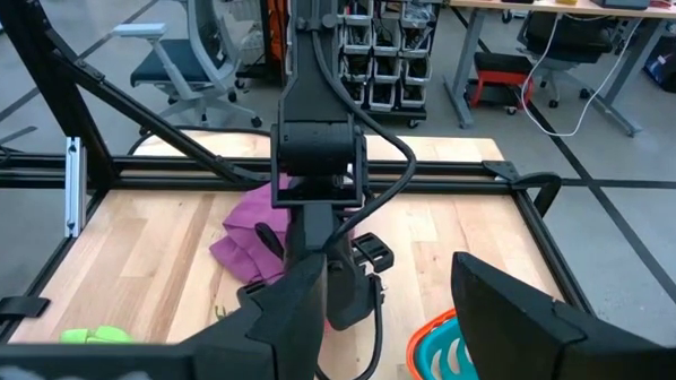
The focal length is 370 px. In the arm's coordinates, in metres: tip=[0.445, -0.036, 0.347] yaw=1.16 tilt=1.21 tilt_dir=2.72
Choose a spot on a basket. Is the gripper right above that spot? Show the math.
Basket: at (442, 353)
Going straight down, the gripper lands: below the picture
Offset right in the picture ≈ 0.104 m
Offset up in the picture ≈ 0.136 m
Picture right, in the arm's axes = (cos(yaw), sin(yaw)) = (cos(1.16), sin(1.16)) = (0.399, 0.917)
Picture up, in the arm's axes = (-sin(yaw), cos(yaw)) = (-0.917, 0.399)
Move = offset right * picture right + offset up * picture up = 0.104 * (0.399, 0.917) + 0.136 * (-0.917, 0.399) = (-0.083, 0.150) m
Goal = tip + move = (0.445, -0.036) + (-0.083, 0.150) = (0.362, 0.114) m
Length of the move = sqrt((-0.083)^2 + 0.150^2) = 0.171 m
Lined up (within 0.02 m)? 0.171 >= 0.02, so no
